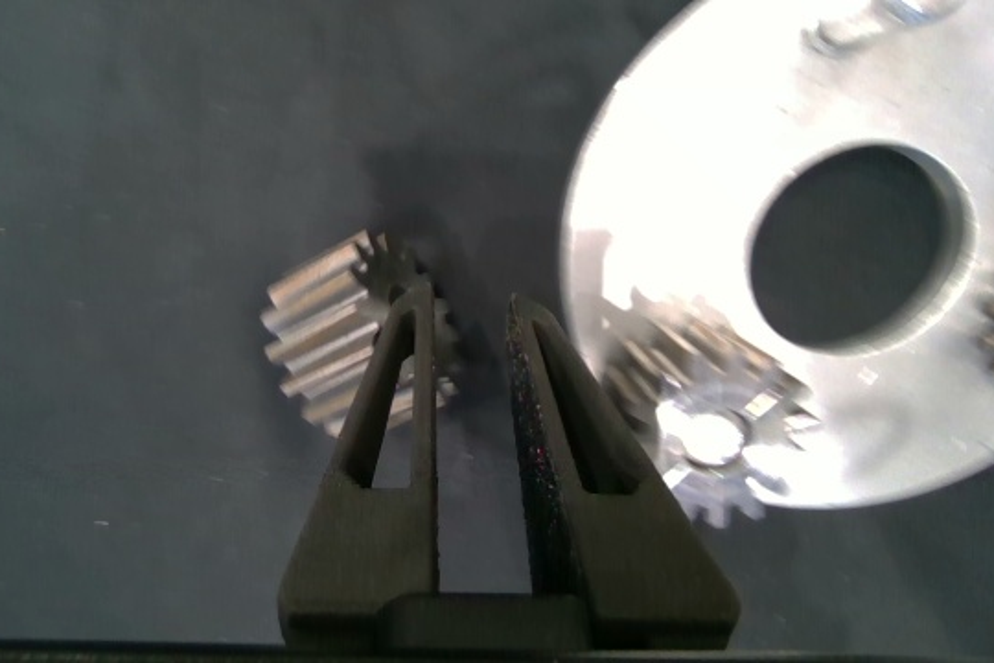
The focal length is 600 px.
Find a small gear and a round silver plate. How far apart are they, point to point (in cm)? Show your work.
Small gear: pixel (705, 393), depth ≈ 13.1 cm
Round silver plate: pixel (739, 102), depth ≈ 13.2 cm
Gap across the image ≈ 6.5 cm
Depth gap = 13.2 − 13.1 = 0.1 cm
Distance = √(gap across the image² + depth gap²) = √(6.5² + 0.1²) = 6.5 cm
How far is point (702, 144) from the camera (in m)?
0.135
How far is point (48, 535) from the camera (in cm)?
18.7
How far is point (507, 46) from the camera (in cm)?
14.0
